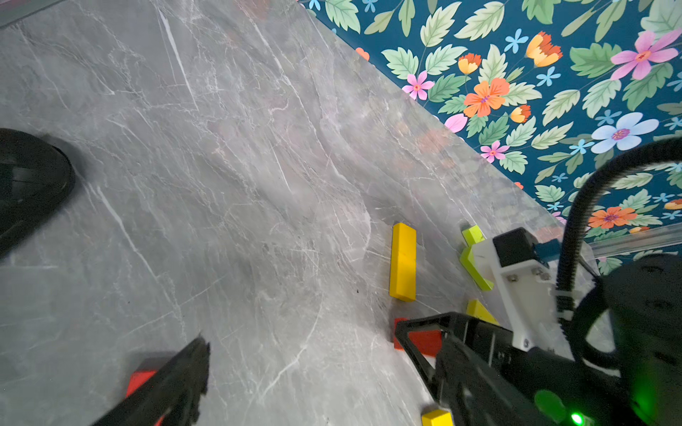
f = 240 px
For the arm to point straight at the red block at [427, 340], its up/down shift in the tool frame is 10.8 cm down.
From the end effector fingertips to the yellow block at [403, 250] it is 22.6 cm.
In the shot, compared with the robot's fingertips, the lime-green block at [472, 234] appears higher.
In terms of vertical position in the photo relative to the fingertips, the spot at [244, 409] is further down.
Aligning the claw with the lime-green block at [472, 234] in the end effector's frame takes 22.9 cm to the right and 11.2 cm down.
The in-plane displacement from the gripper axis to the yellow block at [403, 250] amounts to 9.3 cm to the right and 8.6 cm down.
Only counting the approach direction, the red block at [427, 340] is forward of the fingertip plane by 8.5 cm.
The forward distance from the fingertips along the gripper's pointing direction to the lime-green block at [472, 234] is 26.7 cm.
